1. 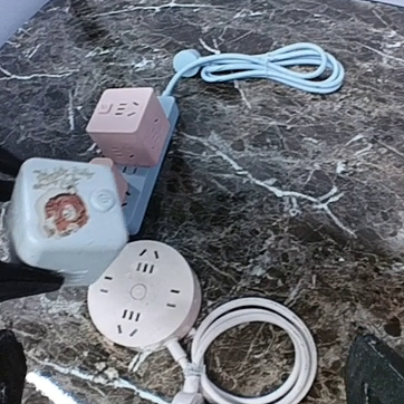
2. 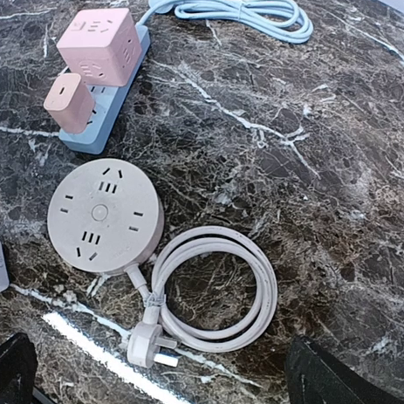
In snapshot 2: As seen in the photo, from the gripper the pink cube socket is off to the left.
